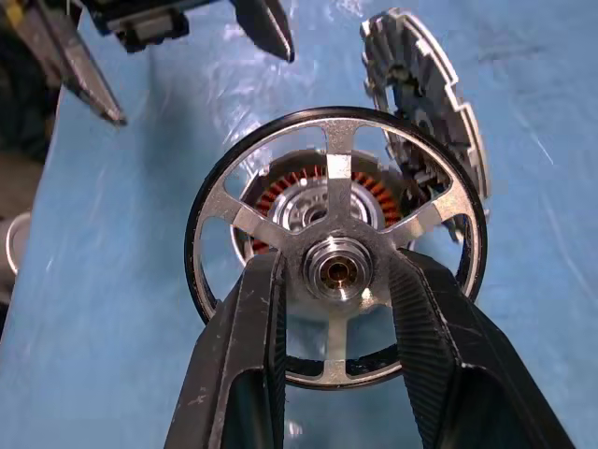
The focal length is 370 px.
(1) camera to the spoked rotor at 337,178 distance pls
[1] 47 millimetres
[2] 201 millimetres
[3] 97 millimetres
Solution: [3] 97 millimetres
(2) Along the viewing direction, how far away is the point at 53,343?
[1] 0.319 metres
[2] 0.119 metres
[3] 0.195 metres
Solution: [3] 0.195 metres
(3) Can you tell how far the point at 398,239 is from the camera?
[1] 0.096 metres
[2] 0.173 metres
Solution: [1] 0.096 metres
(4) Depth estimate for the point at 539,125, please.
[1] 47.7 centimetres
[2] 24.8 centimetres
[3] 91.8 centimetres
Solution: [2] 24.8 centimetres
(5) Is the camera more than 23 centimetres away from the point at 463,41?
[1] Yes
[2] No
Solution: [1] Yes
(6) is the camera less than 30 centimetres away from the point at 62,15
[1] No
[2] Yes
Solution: [2] Yes
